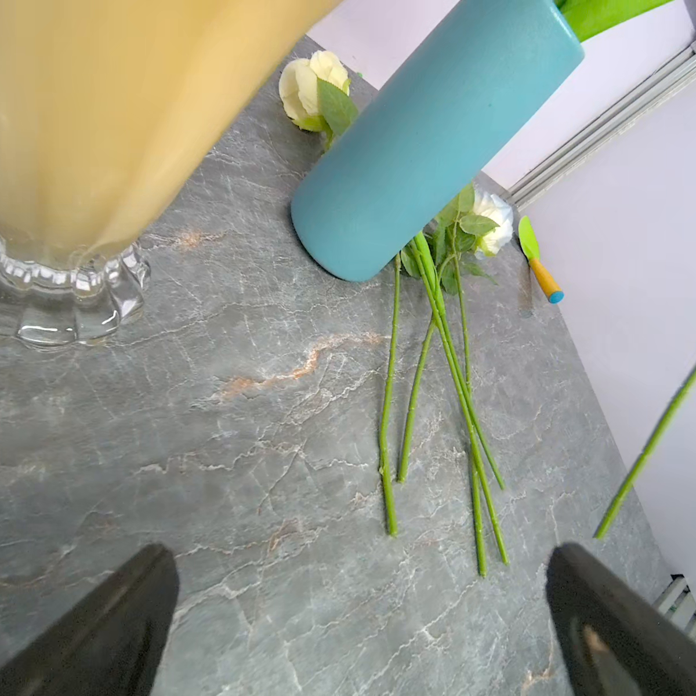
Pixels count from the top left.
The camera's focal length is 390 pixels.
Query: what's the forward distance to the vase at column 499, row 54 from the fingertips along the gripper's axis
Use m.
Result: Roughly 0.201 m ahead of the tips.
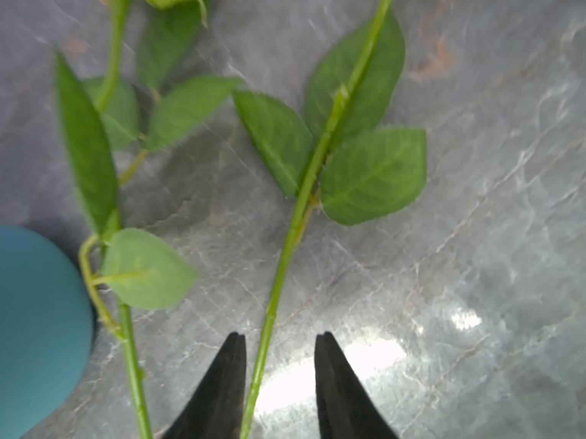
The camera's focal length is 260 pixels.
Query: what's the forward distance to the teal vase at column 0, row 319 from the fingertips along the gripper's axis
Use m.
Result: Roughly 0.006 m ahead of the tips.
